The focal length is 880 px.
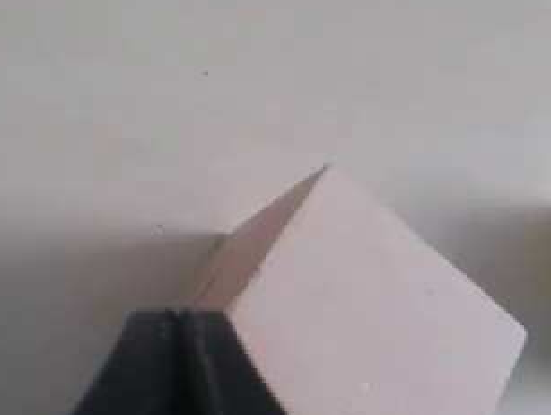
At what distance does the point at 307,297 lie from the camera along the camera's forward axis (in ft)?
0.855

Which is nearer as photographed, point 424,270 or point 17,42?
point 424,270

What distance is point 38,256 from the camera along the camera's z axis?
0.308 meters

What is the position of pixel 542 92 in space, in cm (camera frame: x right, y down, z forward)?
(12.8, -5.6, 44.4)

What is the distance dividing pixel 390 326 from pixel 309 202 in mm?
43

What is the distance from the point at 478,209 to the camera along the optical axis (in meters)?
0.402

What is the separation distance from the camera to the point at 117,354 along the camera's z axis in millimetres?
101

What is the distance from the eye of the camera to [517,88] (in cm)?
43.7

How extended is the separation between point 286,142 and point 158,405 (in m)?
0.283

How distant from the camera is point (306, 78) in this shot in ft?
1.264

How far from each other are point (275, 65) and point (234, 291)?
0.146 meters

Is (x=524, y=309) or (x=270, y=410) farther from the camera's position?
(x=524, y=309)

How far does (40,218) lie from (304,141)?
119 mm

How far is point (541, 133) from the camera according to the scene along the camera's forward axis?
43.4cm

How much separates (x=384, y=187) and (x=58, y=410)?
6.57 inches

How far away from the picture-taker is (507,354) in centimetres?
28.4

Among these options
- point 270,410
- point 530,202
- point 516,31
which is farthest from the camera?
point 516,31

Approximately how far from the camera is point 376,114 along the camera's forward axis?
1.297ft

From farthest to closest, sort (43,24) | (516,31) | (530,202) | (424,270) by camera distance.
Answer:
(516,31), (530,202), (43,24), (424,270)

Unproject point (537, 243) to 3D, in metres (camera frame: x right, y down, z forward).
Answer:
(0.114, 0.015, 0.410)

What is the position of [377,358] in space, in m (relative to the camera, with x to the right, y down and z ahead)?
(0.029, 0.043, 0.264)

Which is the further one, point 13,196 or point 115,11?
point 115,11

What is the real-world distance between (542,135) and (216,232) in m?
0.180
